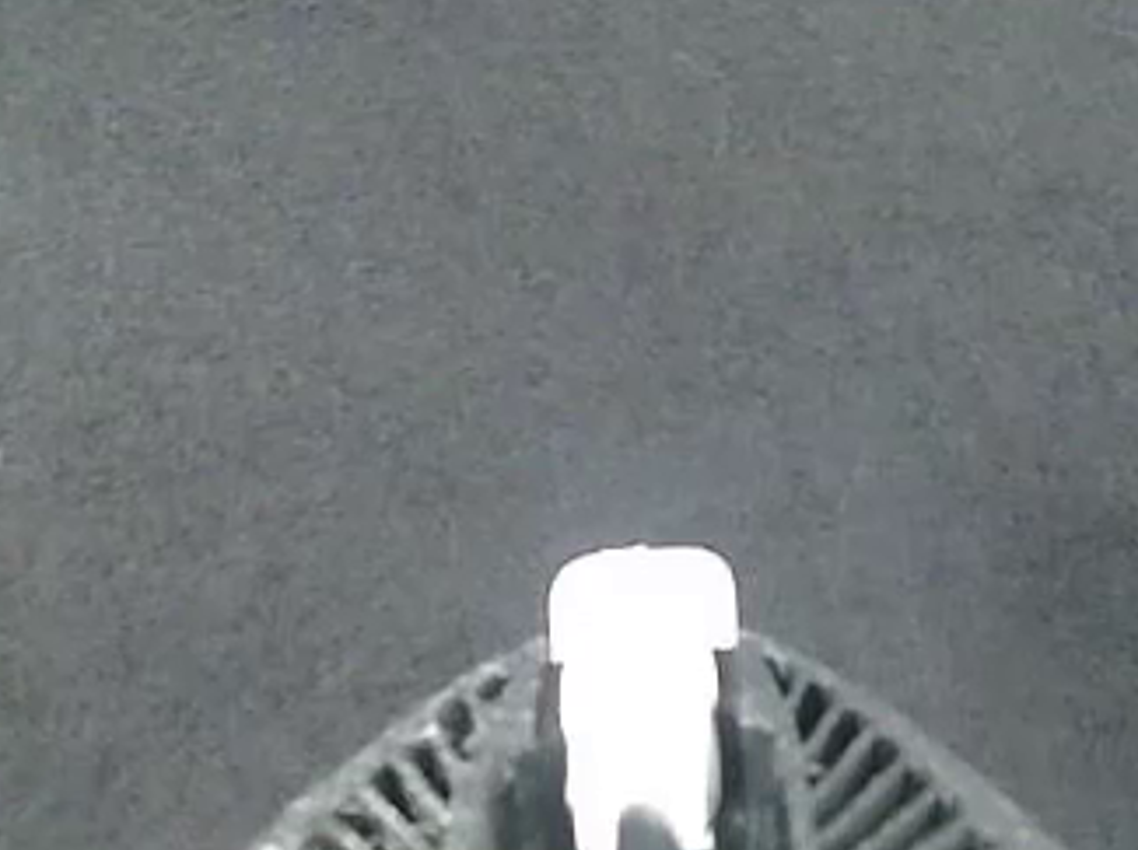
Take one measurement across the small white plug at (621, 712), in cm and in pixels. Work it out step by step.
Physical span: about 1.3 cm
Opposite edges: (560, 718), (720, 704)
Span in the image = sqrt((720 - 560)^2 + (718 - 704)^2) = 161 px
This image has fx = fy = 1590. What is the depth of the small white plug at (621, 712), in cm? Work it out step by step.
Depth = focal length * physical span / span in the image = 1590 * 1.3 / 161 = 12.8 cm
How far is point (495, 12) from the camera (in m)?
0.274
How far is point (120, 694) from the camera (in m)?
0.232
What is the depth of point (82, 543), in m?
0.240
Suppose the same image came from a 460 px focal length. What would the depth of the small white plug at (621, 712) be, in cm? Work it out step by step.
Depth = focal length * physical span / span in the image = 460 * 1.3 / 161 = 3.7 cm
